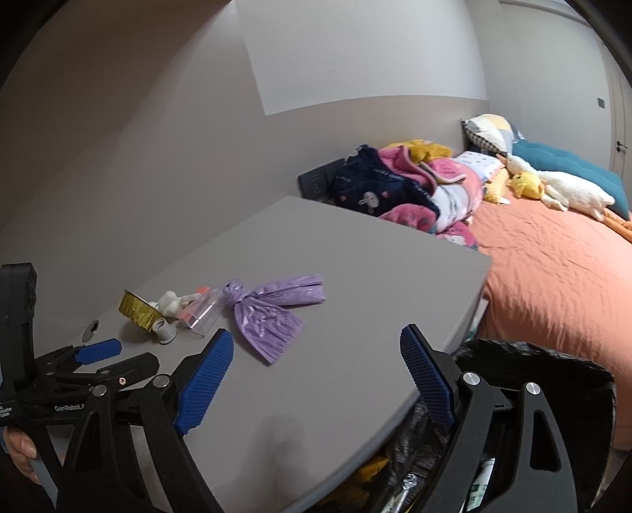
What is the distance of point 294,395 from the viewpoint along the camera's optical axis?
20.2 centimetres

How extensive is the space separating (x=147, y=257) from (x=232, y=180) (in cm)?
25.5

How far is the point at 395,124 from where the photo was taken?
0.778 metres

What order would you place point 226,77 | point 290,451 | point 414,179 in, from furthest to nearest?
point 414,179
point 226,77
point 290,451

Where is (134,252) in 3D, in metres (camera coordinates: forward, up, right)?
(0.403, 0.030, -0.382)

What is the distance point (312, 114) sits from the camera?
55.6cm

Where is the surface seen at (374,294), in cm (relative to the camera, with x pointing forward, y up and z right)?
(28.2, -3.3, 6.9)

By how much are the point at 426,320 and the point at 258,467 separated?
21.7 cm

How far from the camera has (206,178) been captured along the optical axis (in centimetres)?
45.8

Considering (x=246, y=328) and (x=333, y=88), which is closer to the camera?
(x=246, y=328)

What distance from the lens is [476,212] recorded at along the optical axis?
85.9 cm

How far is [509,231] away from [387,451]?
904 millimetres

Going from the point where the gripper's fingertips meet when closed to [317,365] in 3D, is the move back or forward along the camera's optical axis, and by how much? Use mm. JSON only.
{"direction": "forward", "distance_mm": 95}

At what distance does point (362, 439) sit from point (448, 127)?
1.501m

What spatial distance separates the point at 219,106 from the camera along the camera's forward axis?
1.329 feet

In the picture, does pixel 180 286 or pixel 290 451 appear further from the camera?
pixel 180 286

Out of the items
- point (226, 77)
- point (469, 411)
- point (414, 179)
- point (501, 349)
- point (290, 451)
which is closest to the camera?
point (469, 411)

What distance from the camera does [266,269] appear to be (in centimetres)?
37.3

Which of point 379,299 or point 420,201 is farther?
point 420,201

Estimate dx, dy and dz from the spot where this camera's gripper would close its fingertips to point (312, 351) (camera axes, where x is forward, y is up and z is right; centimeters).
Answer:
(11.0, -5.1, -0.5)

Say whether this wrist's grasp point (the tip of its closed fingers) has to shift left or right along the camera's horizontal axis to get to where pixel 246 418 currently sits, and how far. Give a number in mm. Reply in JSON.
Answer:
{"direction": "left", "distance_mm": 67}

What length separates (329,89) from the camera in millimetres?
551

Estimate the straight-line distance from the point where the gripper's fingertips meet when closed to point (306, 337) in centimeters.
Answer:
13.2

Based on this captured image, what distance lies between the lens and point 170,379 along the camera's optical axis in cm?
6.9

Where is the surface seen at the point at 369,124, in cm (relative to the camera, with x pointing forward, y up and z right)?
(69.8, 47.5, 17.7)

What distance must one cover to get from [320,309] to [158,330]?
0.223 m

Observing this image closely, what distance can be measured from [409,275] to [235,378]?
0.240 m
